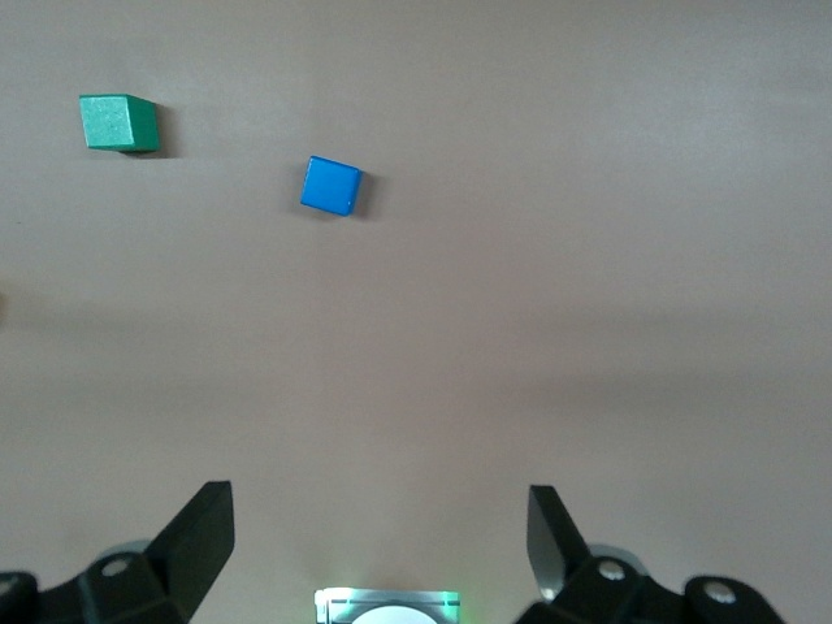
1. How far off is the green block at (120,120) from whoever took this picture? In centimetres, please.
49.5 centimetres.
2. What's the grasp width for the blue block at (330,187)? In centimetres, please.
5.2 centimetres.
3. Depth of the blue block at (330,187) from the viewer? In centimetres, please.
50.6 centimetres.
